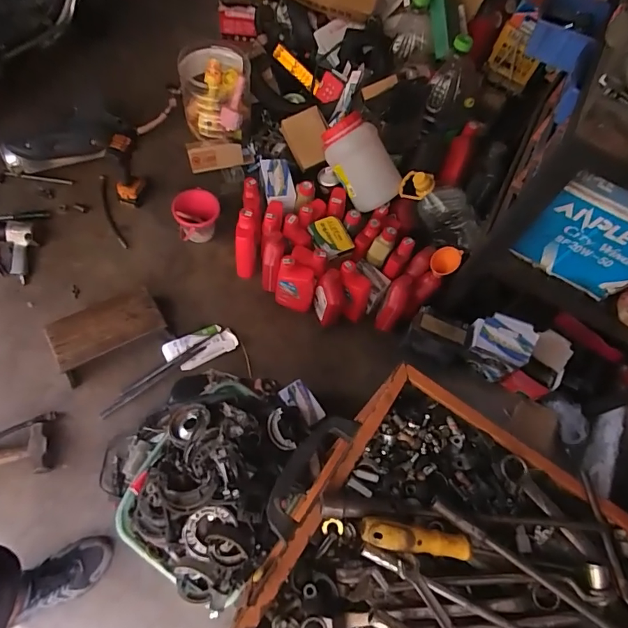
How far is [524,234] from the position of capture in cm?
103.9

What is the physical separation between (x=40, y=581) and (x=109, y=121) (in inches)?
59.89

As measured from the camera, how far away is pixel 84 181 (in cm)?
165.7

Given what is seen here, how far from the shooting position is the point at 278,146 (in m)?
1.777

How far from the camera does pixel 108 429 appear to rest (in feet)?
4.121

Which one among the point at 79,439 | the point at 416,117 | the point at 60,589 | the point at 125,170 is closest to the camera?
the point at 60,589

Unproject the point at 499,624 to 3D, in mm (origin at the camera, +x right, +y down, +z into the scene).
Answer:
(182, 305, 426)

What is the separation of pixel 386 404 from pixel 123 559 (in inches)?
37.99

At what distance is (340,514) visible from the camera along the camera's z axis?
46.0 centimetres

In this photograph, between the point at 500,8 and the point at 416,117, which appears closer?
the point at 416,117

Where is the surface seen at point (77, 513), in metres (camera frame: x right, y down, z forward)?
(-0.628, 0.530, 1.154)

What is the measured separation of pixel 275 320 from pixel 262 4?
4.736ft

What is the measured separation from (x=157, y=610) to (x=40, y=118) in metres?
1.788

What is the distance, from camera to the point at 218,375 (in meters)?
1.366

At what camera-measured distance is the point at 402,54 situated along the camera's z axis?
1.726m

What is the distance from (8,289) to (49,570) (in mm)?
886

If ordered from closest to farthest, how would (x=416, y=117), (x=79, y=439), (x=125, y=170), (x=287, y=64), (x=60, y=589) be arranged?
1. (x=60, y=589)
2. (x=79, y=439)
3. (x=416, y=117)
4. (x=125, y=170)
5. (x=287, y=64)

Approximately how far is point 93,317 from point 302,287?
631 mm

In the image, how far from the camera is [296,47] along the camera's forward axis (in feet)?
5.993

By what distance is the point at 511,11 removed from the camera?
1.817m

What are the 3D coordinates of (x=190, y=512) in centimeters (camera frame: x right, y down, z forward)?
(-26.0, 41.7, 91.3)

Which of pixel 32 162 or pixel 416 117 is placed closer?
pixel 416 117
